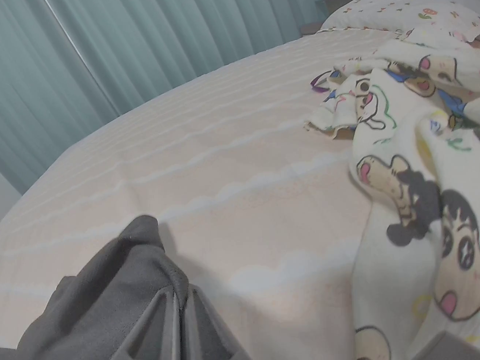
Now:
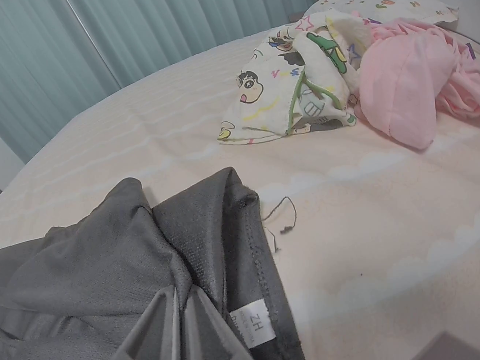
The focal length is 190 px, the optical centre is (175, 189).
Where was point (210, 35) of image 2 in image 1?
[214, 50]
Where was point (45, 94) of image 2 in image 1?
[36, 120]
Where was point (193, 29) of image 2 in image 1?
[195, 44]
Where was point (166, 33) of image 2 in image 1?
[165, 50]
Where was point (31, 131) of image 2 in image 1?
[23, 158]
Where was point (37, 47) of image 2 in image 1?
[25, 68]
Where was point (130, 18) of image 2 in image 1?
[126, 34]
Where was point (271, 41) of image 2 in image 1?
[392, 70]
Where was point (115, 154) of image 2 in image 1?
hidden
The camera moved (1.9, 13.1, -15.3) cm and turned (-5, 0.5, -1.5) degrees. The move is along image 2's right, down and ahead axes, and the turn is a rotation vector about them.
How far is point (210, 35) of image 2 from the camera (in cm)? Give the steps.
Same point in image 1: (214, 50)
Lens distortion: too large to triangulate
Depth by eye ~ 112.8 cm
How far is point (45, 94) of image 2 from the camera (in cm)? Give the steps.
Same point in image 1: (36, 120)
Lens distortion: too large to triangulate
Depth by eye ~ 135.4 cm
